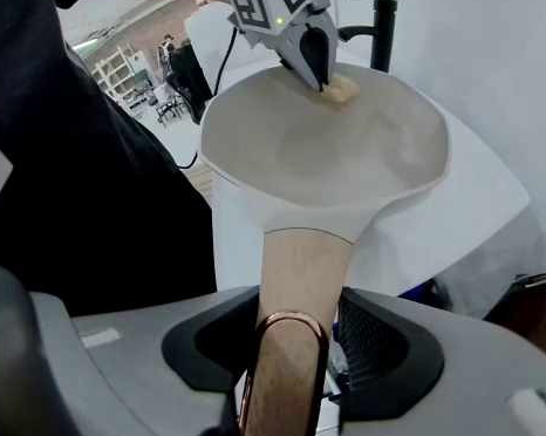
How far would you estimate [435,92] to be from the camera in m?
0.215

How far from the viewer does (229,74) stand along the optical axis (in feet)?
1.504

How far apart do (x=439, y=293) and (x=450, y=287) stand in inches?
2.03

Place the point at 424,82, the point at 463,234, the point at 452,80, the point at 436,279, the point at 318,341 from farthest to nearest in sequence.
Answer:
the point at 436,279
the point at 424,82
the point at 452,80
the point at 463,234
the point at 318,341

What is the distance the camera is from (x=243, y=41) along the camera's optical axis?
43.3 cm

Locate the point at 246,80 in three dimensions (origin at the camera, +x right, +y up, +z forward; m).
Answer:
(-0.042, 0.183, 0.202)

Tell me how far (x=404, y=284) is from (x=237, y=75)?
0.598 m

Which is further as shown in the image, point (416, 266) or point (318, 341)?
point (416, 266)

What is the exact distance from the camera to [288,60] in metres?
0.171

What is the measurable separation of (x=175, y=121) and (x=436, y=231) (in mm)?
3630

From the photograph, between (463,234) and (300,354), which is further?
(463,234)

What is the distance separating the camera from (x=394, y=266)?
0.123 m

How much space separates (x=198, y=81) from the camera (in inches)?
47.70

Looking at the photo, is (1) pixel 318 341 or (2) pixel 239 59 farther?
(2) pixel 239 59

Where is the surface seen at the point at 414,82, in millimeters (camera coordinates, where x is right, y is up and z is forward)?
(310, 307, 256)

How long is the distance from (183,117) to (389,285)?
11.528 feet

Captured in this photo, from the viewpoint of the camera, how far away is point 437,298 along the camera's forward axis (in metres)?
0.348

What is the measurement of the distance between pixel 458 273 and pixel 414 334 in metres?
0.427

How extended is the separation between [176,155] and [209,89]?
117.4 cm

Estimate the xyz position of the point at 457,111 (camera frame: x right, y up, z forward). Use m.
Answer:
(0.336, 0.195, 0.187)

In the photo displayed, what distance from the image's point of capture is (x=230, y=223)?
0.182 metres

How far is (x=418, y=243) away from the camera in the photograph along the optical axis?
0.123 metres

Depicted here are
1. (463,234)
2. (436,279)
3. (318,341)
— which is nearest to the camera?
(318,341)
